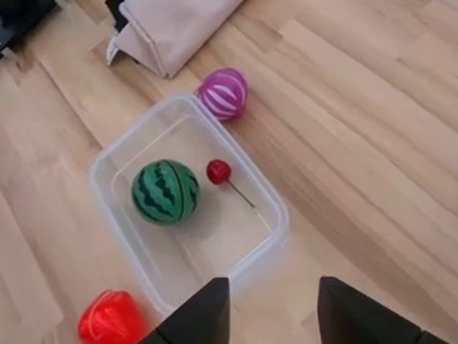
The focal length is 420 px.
Project the fingertip-to-tupperware at column 263, row 235 vector onto the approach axis: how long is it? Round it.
10 in
Is the gripper pointing at the tupperware at column 263, row 235 tightly enough, meaning within 2 in? (yes/no)
no
